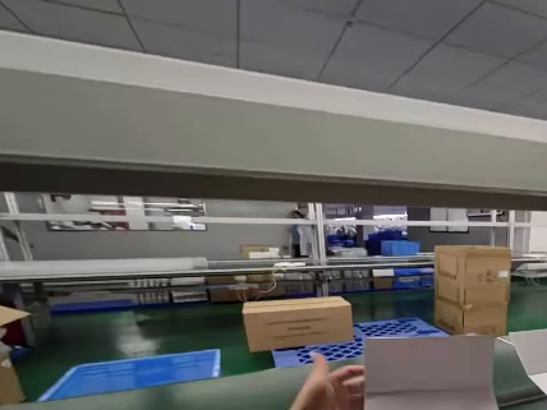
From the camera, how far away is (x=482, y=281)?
2.400 m

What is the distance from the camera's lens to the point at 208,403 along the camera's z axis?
2.535ft

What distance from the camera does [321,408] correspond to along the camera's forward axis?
0.384 meters

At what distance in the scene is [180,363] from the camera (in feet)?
5.025

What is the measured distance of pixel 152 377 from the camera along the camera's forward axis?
1.504 meters

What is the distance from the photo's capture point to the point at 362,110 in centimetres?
21.5

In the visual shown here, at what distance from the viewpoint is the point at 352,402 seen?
0.428 metres
